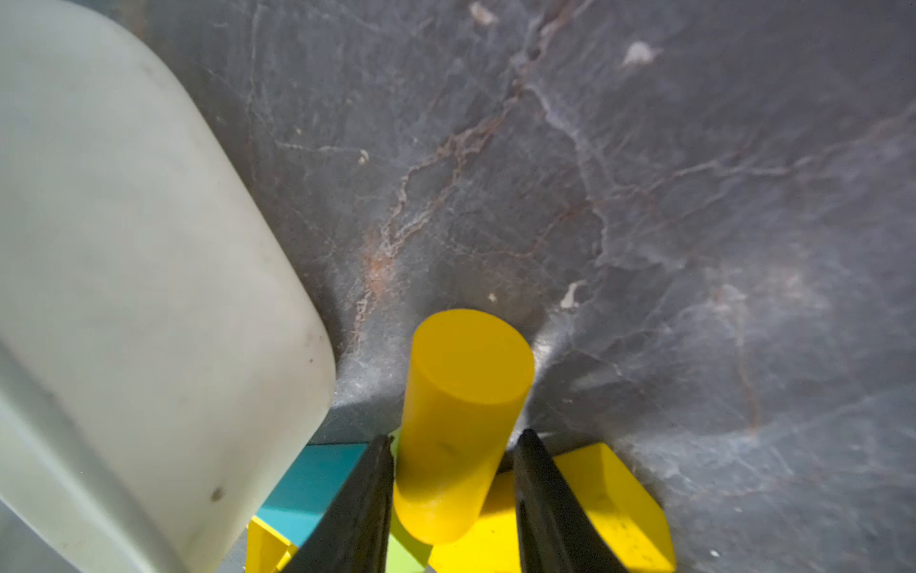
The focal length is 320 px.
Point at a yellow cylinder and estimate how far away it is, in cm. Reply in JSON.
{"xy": [456, 474], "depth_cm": 7.8}
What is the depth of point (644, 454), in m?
0.090
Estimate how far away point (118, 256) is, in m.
0.069
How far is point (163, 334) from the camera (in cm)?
7.0
